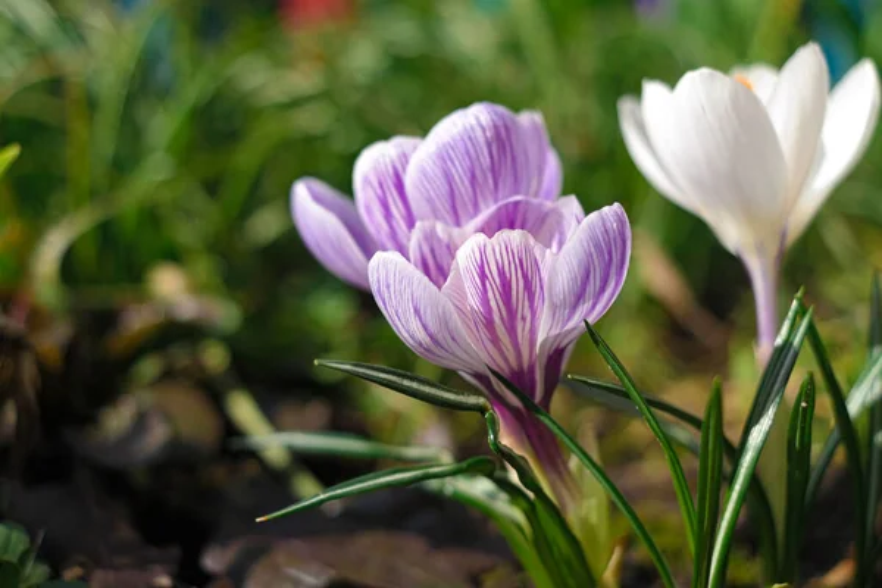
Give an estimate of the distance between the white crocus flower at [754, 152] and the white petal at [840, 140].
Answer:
They're about 28 mm apart.
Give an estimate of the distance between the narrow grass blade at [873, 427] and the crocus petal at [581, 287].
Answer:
They're about 88 mm apart.
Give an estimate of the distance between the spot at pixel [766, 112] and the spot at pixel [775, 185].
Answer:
They're about 15 mm apart.
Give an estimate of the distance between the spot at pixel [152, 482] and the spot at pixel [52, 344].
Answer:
They're about 49 mm apart.
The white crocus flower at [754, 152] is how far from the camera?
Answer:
I'd estimate 271 mm.
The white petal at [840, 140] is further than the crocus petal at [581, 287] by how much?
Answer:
Roughly 38 mm.
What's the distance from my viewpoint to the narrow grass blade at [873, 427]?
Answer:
296 mm from the camera.
